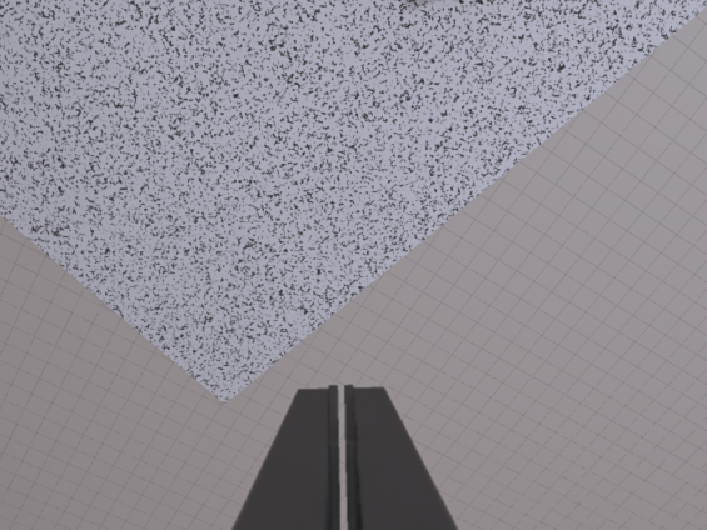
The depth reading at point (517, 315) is 34.3 cm.
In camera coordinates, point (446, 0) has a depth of 28.2 cm.
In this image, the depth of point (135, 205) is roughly 31.4 cm.
